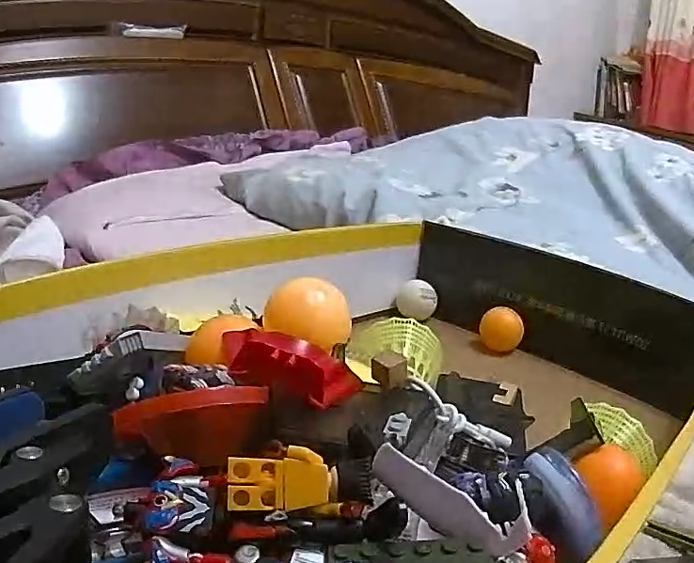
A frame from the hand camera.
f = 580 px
Please tell me the depth of point x=544, y=33 as seen from the camera.
81.1 inches.
Which has the larger depth value, point x=610, y=132 or point x=166, y=442?
Point x=610, y=132.
Where along the depth axis is point x=485, y=513, counting from the camera?
6.4 inches.
